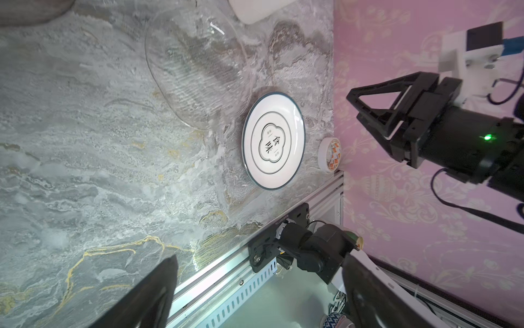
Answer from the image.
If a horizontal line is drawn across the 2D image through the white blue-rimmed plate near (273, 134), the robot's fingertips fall below it.
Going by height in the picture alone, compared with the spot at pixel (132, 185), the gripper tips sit lower.
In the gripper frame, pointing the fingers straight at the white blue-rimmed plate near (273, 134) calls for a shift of 33 mm right and 36 mm down.
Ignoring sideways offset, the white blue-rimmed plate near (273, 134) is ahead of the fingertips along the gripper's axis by 297 mm.
